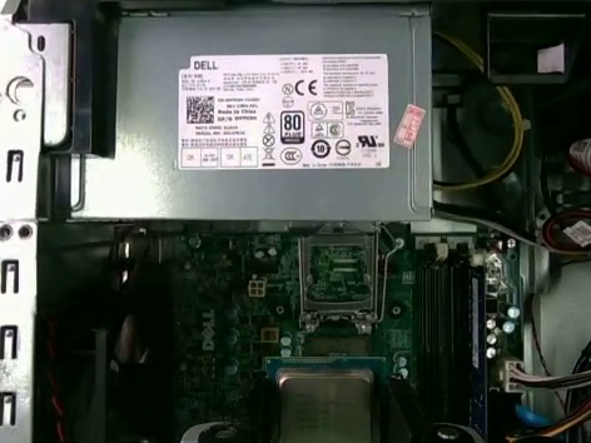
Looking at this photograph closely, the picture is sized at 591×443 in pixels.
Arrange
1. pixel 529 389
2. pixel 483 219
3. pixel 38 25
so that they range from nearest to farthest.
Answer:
pixel 38 25, pixel 529 389, pixel 483 219

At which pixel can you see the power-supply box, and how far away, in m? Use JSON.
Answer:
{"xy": [150, 143], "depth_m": 0.183}

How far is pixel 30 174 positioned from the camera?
17.0 cm

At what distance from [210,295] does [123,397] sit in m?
0.114

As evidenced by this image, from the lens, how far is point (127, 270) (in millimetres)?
275

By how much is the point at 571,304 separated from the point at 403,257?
121mm

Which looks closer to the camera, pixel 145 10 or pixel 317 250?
pixel 145 10

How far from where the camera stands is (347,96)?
181 mm

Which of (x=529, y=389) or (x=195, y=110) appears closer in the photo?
(x=195, y=110)

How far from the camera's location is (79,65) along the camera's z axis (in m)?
0.172

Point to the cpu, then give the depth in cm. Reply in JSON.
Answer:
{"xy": [326, 419], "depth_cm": 15.2}

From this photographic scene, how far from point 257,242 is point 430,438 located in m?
0.225

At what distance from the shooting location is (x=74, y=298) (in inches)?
8.03

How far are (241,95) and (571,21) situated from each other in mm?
127

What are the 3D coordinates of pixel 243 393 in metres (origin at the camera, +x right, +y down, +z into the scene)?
(-0.033, 0.111, 0.325)

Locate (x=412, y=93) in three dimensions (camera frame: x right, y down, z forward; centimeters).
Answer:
(4.3, -4.8, 18.1)

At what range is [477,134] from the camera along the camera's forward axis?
1.088ft

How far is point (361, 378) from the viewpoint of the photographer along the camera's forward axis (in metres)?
0.152

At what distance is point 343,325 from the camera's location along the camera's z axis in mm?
322
